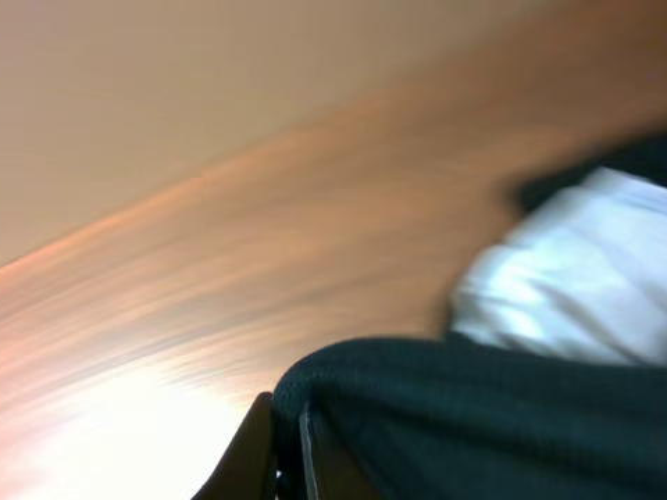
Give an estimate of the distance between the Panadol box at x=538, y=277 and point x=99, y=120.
Panadol box not visible.
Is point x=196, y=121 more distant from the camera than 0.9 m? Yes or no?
No.
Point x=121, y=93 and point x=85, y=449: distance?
0.381 m.
